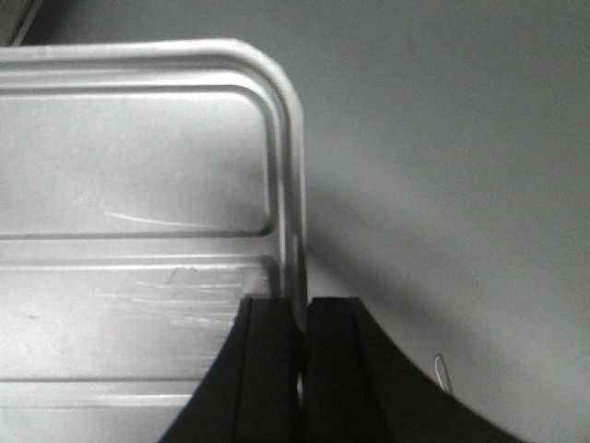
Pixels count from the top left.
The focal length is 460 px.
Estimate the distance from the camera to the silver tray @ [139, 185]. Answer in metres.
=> 0.120 meters.
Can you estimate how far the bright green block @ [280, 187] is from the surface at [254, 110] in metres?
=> I don't see any bright green block in this image.
